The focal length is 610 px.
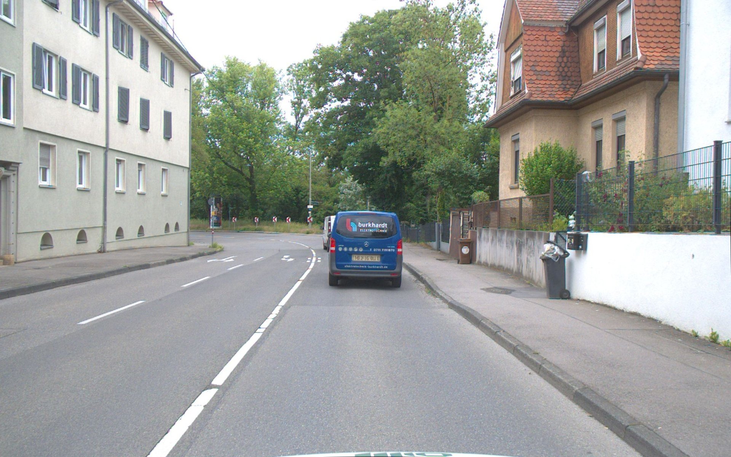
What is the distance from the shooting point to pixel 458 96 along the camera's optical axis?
98.2 ft

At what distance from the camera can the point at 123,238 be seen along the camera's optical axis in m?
28.2

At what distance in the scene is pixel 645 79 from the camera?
50.2 feet

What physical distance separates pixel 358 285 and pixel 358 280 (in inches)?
34.1

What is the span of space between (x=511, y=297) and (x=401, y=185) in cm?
3489

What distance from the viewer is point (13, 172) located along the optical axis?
1874 centimetres

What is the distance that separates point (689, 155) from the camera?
10.9 metres

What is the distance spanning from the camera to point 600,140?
1881 cm

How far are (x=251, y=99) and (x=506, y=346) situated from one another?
6130 centimetres

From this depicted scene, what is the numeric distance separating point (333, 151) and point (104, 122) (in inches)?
834

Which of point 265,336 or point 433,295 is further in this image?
point 433,295

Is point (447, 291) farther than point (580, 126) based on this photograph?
No

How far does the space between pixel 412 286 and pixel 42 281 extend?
8.88 m

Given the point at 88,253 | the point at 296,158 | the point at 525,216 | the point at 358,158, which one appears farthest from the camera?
the point at 296,158

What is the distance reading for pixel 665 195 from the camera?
10720 mm

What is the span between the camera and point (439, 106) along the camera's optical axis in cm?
3593

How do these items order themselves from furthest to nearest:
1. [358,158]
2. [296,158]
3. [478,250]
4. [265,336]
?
[296,158], [358,158], [478,250], [265,336]

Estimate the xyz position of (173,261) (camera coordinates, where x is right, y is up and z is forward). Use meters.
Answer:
(-7.89, -1.40, 24.49)

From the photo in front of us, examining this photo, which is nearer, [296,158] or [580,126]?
[580,126]

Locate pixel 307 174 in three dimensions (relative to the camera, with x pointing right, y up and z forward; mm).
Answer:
(-7373, 5465, 70781)

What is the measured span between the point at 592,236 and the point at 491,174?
1826cm

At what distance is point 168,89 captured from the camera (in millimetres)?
34475

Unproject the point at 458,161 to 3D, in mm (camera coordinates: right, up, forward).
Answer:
(3888, 2689, 27363)
